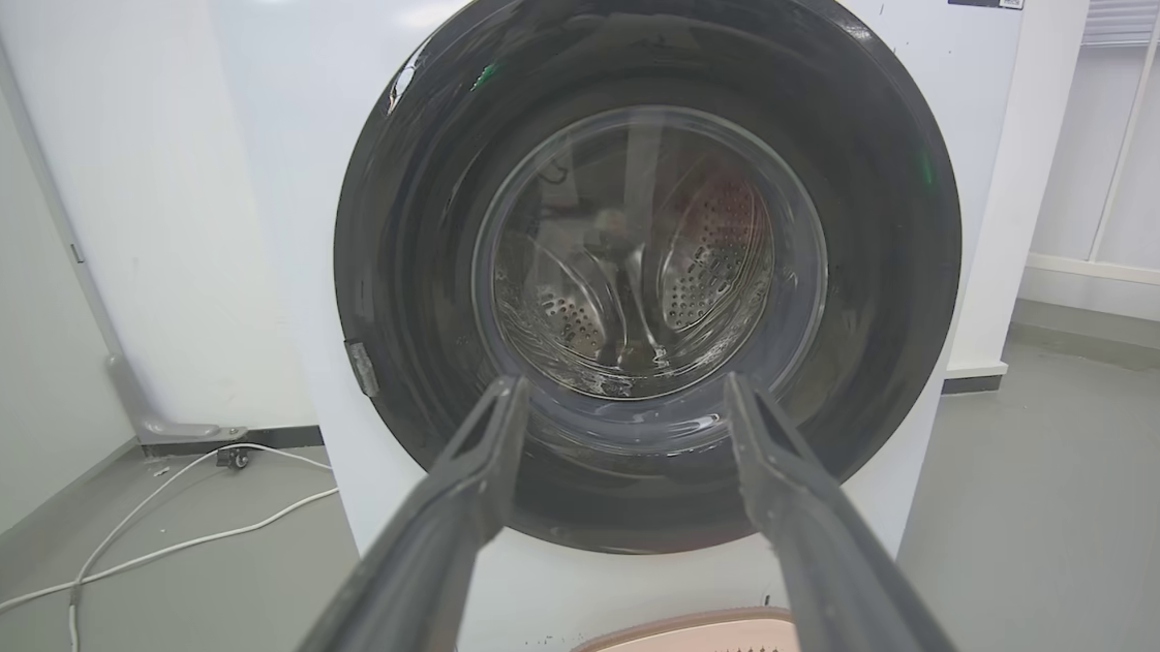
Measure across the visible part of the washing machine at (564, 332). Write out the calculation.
Real size ≈ 55.1 cm
Edge pixels: (296, 332), (948, 332)
Size in pixels = 948 − 296 = 652 px
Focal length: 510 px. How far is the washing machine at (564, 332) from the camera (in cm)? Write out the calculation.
Distance = focal length × real size ÷ size in pixels = 510 × 55.1 ÷ 652 = 43.1 cm
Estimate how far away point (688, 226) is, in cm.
47.1
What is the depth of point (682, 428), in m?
0.526
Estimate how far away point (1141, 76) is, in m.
1.346
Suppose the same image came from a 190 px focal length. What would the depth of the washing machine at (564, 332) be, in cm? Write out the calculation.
Distance = focal length × real size ÷ size in pixels = 190 × 55.1 ÷ 652 = 16.1 cm
